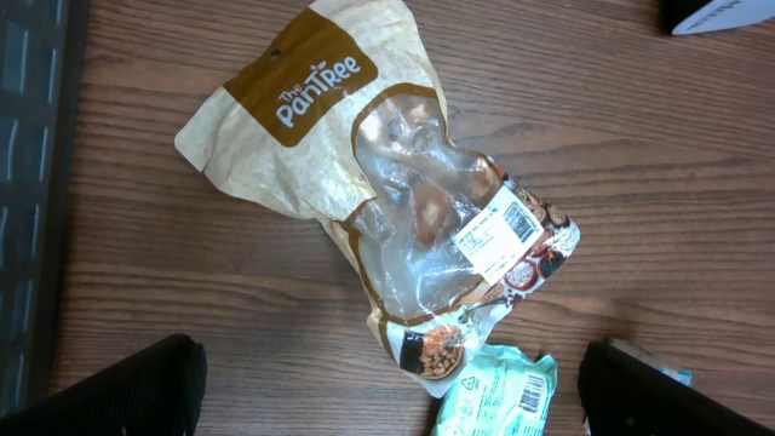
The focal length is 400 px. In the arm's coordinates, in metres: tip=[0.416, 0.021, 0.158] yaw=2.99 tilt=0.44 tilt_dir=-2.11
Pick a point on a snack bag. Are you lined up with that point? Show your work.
Snack bag: pixel (313, 138)
Where the gripper would land: (342, 257)
Gap right in the picture: about -0.018 m
Gap up in the picture: about 0.068 m
Picture right, in the arm's axes = (cos(yaw), sin(yaw)) = (cos(2.99), sin(2.99)) = (-0.989, 0.151)
Picture up, in the arm's axes = (-sin(yaw), cos(yaw)) = (-0.151, -0.989)
Move = gap right * picture right + gap up * picture up = -0.018 * (-0.989, 0.151) + 0.068 * (-0.151, -0.989) = (0.008, -0.070) m
Goal = tip + move = (0.416, 0.021) + (0.008, -0.070) = (0.424, -0.049) m
Distance to move = sqrt(0.008^2 + (-0.070)^2) = 0.070 m
Lined up (within 0.02 m)? 0.070 >= 0.02, so no
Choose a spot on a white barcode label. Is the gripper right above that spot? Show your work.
White barcode label: pixel (493, 241)
Where the gripper would land: (342, 257)
Gap right in the picture: about 0.086 m
Gap up in the picture: about 0.014 m
Picture right, in the arm's axes = (cos(yaw), sin(yaw)) = (cos(2.99), sin(2.99)) = (-0.989, 0.151)
Picture up, in the arm's axes = (-sin(yaw), cos(yaw)) = (-0.151, -0.989)
Move = gap right * picture right + gap up * picture up = 0.086 * (-0.989, 0.151) + 0.014 * (-0.151, -0.989) = (-0.087, -0.001) m
Goal = tip + move = (0.416, 0.021) + (-0.087, -0.001) = (0.329, 0.020) m
Distance to move = sqrt((-0.087)^2 + (-0.001)^2) = 0.087 m
Lined up (within 0.02 m)? 0.087 >= 0.02, so no
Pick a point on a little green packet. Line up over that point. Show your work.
Little green packet: pixel (499, 395)
Where the gripper would land: (342, 257)
Gap right in the picture: about 0.102 m
Gap up in the picture: about -0.090 m
Picture right, in the arm's axes = (cos(yaw), sin(yaw)) = (cos(2.99), sin(2.99)) = (-0.989, 0.151)
Picture up, in the arm's axes = (-sin(yaw), cos(yaw)) = (-0.151, -0.989)
Move = gap right * picture right + gap up * picture up = 0.102 * (-0.989, 0.151) + (-0.090) * (-0.151, -0.989) = (-0.087, 0.104) m
Goal = tip + move = (0.416, 0.021) + (-0.087, 0.104) = (0.329, 0.125) m
Distance to move = sqrt((-0.087)^2 + 0.104^2) = 0.136 m
Lined up already (within 0.02 m)? 0.136 >= 0.02, so no
